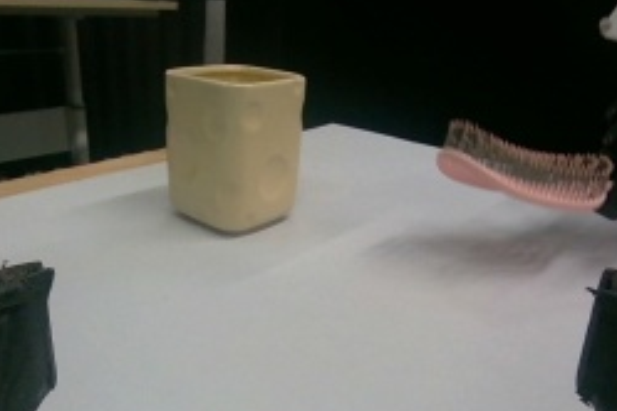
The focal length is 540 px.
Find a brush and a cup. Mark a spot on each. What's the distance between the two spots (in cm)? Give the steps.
Brush: pixel (561, 181), depth: about 35.3 cm
Cup: pixel (234, 102), depth: about 35.2 cm
Gap across the image: about 22.2 cm
Depth gap = 35.3 - 35.2 = 0.1 cm
Total distance = sqrt(gap across the image^2 + depth gap^2) = sqrt(22.2^2 + 0.1^2) = 22.2 cm
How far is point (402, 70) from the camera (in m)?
1.279
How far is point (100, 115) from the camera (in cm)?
234.1
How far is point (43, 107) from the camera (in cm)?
204.2
